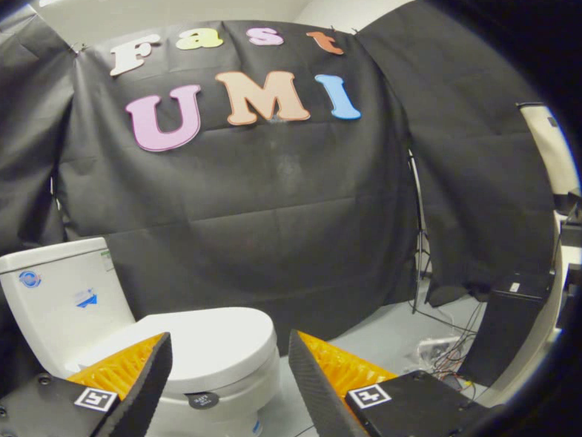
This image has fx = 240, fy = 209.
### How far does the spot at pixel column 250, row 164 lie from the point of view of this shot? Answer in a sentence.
The camera is separated from the spot at pixel column 250, row 164 by 849 millimeters.

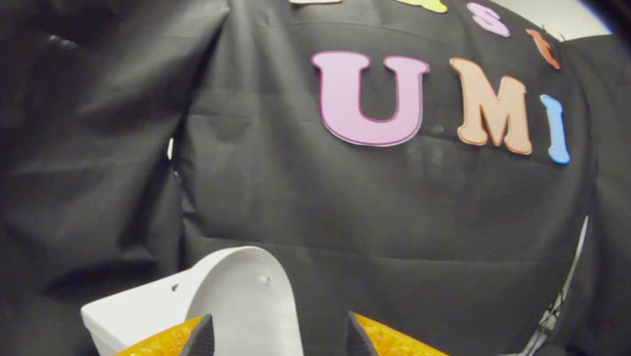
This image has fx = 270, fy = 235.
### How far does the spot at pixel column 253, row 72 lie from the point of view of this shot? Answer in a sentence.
The camera is separated from the spot at pixel column 253, row 72 by 712 millimeters.

